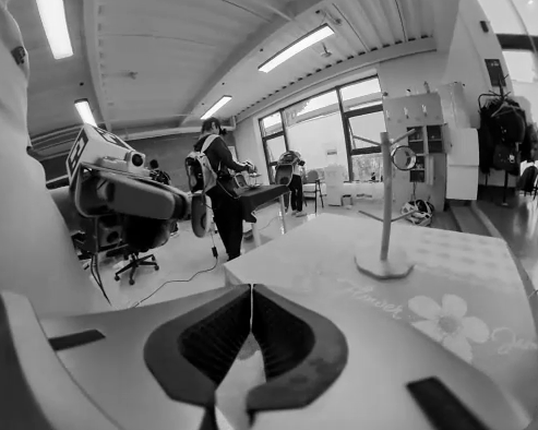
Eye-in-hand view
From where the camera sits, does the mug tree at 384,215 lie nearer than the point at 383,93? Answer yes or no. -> yes
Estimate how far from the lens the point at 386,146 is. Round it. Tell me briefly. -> That's 0.3 m.
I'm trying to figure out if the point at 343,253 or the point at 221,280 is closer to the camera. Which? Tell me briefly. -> It looks like the point at 343,253 is nearer.
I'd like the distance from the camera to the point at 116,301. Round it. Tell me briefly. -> I'd say 1.3 m.
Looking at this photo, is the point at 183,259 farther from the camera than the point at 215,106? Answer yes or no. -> no
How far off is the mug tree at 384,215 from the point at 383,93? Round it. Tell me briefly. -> Roughly 3.3 m.
